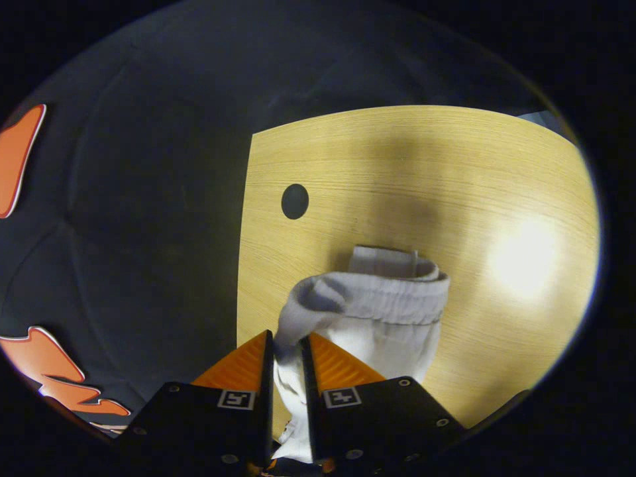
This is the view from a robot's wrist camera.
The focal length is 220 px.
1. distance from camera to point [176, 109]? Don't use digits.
Two hundred eleven millimetres.
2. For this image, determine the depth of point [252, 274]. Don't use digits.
Three hundred eighty-five millimetres.
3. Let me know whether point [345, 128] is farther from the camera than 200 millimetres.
Yes.
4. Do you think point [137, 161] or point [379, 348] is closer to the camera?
Point [379, 348].
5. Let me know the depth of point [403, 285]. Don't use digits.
One hundred sixty-three millimetres.
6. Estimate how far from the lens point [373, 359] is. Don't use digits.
One hundred fifty-seven millimetres.
